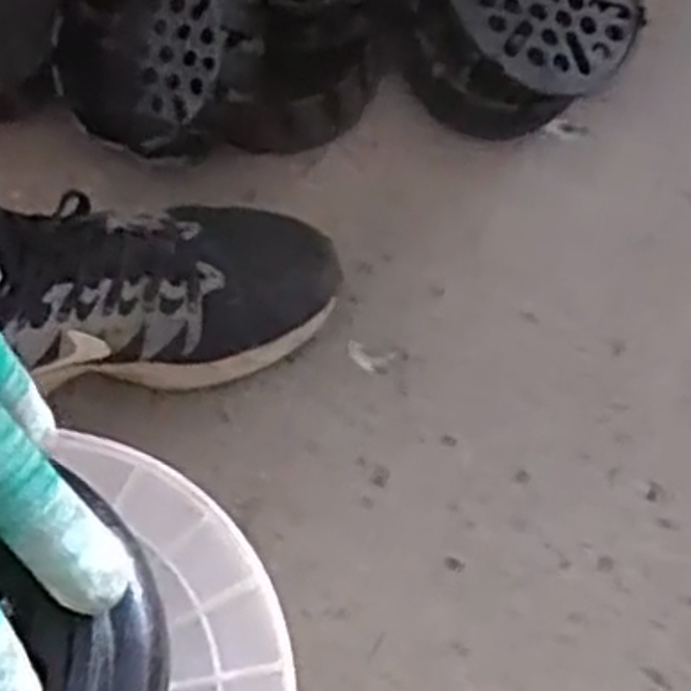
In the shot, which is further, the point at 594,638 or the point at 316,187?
the point at 316,187

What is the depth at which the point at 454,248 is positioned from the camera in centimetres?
66.7

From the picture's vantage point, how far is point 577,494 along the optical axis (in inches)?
23.99

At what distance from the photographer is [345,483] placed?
610 mm

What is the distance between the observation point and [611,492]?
609mm

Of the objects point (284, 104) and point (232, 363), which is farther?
point (284, 104)

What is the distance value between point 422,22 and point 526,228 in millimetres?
143

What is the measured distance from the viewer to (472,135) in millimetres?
708

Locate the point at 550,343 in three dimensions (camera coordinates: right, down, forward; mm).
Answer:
(122, -1, 647)

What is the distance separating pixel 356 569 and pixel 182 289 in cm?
17.5

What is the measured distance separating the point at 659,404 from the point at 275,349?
224 mm

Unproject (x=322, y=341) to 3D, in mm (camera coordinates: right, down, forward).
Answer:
(-13, -2, 639)

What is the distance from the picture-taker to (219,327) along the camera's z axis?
0.601m

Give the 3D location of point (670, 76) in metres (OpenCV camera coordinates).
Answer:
(0.217, -0.179, 0.713)

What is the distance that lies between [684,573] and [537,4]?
1.152 ft

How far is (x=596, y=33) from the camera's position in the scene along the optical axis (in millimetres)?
673

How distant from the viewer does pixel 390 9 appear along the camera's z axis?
2.212ft

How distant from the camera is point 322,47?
2.268 ft

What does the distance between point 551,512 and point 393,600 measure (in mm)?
101

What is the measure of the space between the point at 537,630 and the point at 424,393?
14.6 cm

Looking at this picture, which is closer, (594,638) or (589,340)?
(594,638)
